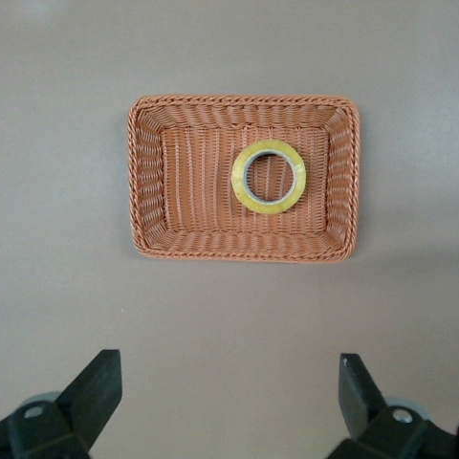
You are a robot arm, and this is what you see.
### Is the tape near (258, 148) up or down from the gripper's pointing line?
Up.

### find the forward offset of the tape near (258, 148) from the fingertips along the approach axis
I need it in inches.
16.0 in.

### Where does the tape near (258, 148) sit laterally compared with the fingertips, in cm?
Right: 1.6 cm.

